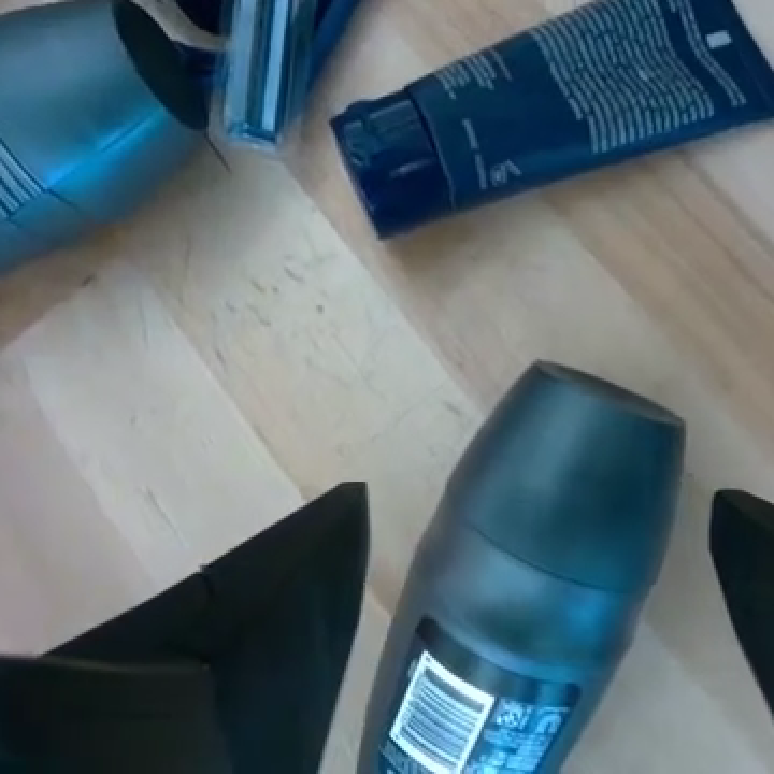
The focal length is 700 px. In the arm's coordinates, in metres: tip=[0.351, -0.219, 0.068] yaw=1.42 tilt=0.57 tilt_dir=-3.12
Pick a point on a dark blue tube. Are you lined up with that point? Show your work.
Dark blue tube: pixel (560, 108)
Going straight down, the gripper lands at: (545, 517)
Gap right in the picture ≈ 0.005 m
Gap up in the picture ≈ 0.089 m
Picture right, in the arm's axes = (cos(yaw), sin(yaw)) = (cos(1.42), sin(1.42)) = (0.150, 0.989)
Picture up, in the arm's axes = (-sin(yaw), cos(yaw)) = (-0.989, 0.150)
Move = gap right * picture right + gap up * picture up = 0.005 * (0.150, 0.989) + 0.089 * (-0.989, 0.150) = (-0.087, 0.018) m
New position = tip + move = (0.351, -0.219) + (-0.087, 0.018) = (0.264, -0.201) m
Distance to move = sqrt((-0.087)^2 + 0.018^2) = 0.089 m
Lined up (within 0.02 m)? 0.089 >= 0.02, so no
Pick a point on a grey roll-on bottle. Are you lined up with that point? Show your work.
Grey roll-on bottle: pixel (542, 549)
Going straight down, the gripper lands at: (545, 517)
Gap right in the picture ≈ 0.000 m
Gap up in the picture ≈ -0.005 m
Picture right, in the arm's axes = (cos(yaw), sin(yaw)) = (cos(1.42), sin(1.42)) = (0.150, 0.989)
Picture up, in the arm's axes = (-sin(yaw), cos(yaw)) = (-0.989, 0.150)
Move = gap right * picture right + gap up * picture up = 0.000 * (0.150, 0.989) + (-0.005) * (-0.989, 0.150) = (0.005, -0.001) m
New position = tip + move = (0.351, -0.219) + (0.005, -0.001) = (0.356, -0.220) m
Distance to move = sqrt(0.005^2 + (-0.001)^2) = 0.005 m
Lined up (within 0.02 m)? 0.005 < 0.02, so yes
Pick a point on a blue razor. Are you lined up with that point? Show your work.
Blue razor: pixel (269, 65)
Going straight down, the gripper lands at: (545, 517)
Gap right in the picture ≈ -0.061 m
Gap up in the picture ≈ 0.104 m
Picture right, in the arm's axes = (cos(yaw), sin(yaw)) = (cos(1.42), sin(1.42)) = (0.150, 0.989)
Picture up, in the arm's axes = (-sin(yaw), cos(yaw)) = (-0.989, 0.150)
Move = gap right * picture right + gap up * picture up = -0.061 * (0.150, 0.989) + 0.104 * (-0.989, 0.150) = (-0.112, -0.045) m
New position = tip + move = (0.351, -0.219) + (-0.112, -0.045) = (0.239, -0.264) m
Distance to move = sqrt((-0.112)^2 + (-0.045)^2) = 0.121 m
Lined up (within 0.02 m)? 0.121 >= 0.02, so no
